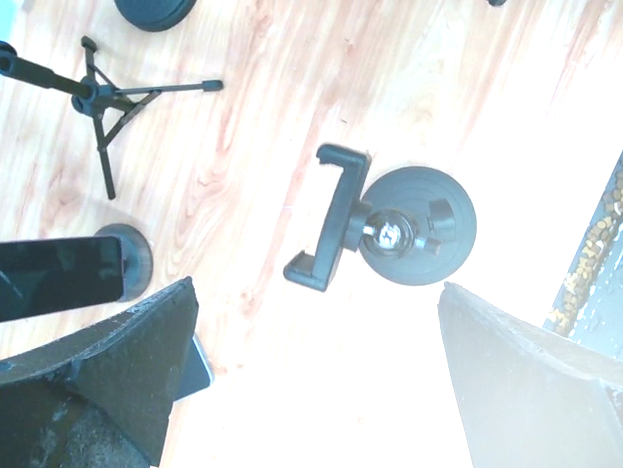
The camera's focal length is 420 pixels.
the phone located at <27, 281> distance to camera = 383 millimetres
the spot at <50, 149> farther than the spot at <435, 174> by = 149 millimetres
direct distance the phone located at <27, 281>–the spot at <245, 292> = 200 millimetres
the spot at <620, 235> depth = 352 millimetres
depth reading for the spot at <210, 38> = 463 millimetres
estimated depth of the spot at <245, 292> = 459 millimetres
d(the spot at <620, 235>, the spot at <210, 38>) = 446 millimetres
